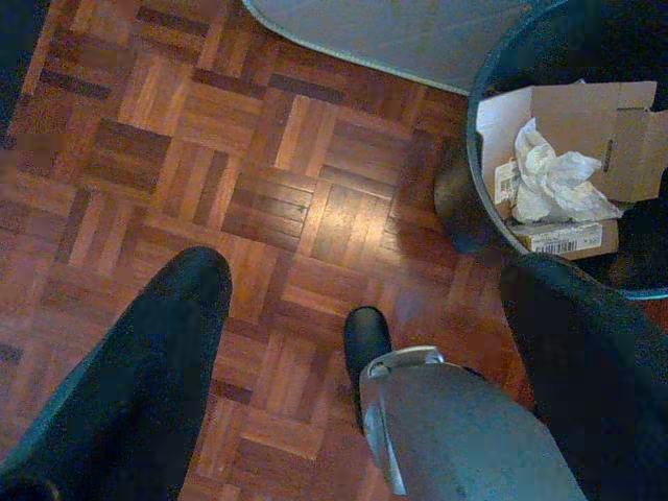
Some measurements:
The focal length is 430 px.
If you stretched a string from the point at x=186, y=304 straight to the point at x=507, y=105, how long would it be?
(A) 811 millimeters
(B) 2097 millimeters
(C) 505 millimeters
(D) 1304 millimeters
(C)
I need to know which is nearer the camera, the point at x=461, y=356 or the point at x=507, y=105.
(A) the point at x=507, y=105
(B) the point at x=461, y=356
(A)
Distance of the point at x=100, y=93 from the lens?
(A) 676 millimeters
(B) 1357 millimeters
(C) 958 millimeters
(D) 477 millimeters
(A)
Between the point at x=540, y=219 and the point at x=461, y=356, what's the distance?
(A) 343 millimeters
(B) 242 millimeters
(C) 171 millimeters
(D) 121 millimeters
(B)
For this image, determine the depth of the point at x=272, y=19.
(A) 1051 millimeters
(B) 1802 millimeters
(C) 613 millimeters
(D) 3091 millimeters
(C)
Identify the one closer to the camera: the point at x=540, y=219 or the point at x=186, y=304.
(A) the point at x=186, y=304
(B) the point at x=540, y=219
(A)
How far back from the lens is the point at x=392, y=164?
(A) 369 millimeters
(B) 658 millimeters
(B)
